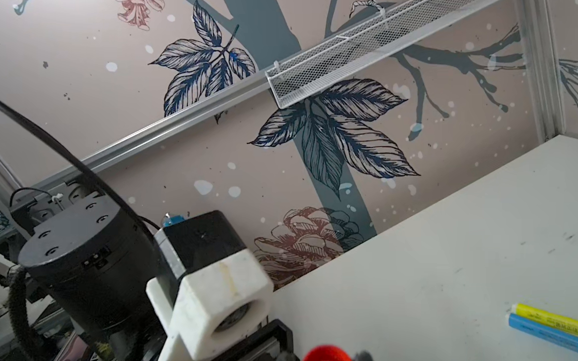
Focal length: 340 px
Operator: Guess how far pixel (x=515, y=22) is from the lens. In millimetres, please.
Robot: About 648 mm.
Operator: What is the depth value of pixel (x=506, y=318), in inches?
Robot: About 16.1 in.
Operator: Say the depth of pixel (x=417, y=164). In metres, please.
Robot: About 0.725 m.
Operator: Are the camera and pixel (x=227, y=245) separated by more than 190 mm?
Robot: No.
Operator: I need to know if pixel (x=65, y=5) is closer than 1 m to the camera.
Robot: Yes.
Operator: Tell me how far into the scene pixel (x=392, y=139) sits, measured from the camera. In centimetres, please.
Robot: About 70.2 cm.
